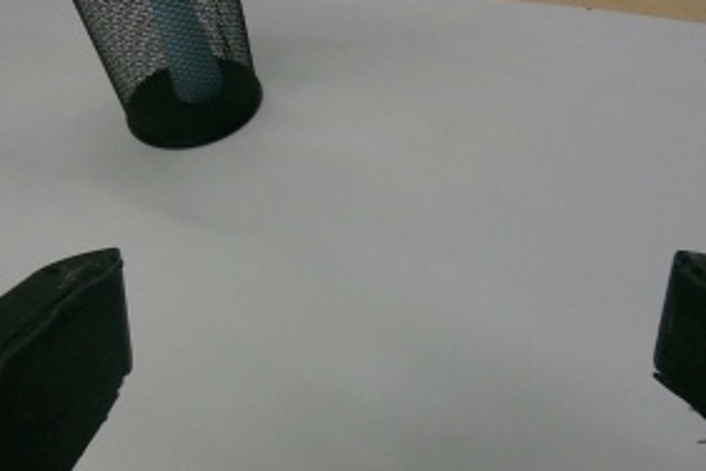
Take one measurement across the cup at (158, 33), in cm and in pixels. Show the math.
Actual size ≈ 7.3 cm
Endpoints: (97, 48), (241, 15)
Size in pixels = √((241 - 97)² + (48 - 15)²) = 148 px
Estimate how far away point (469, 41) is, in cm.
34.9
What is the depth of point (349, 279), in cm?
23.8
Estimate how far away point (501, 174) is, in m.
0.271
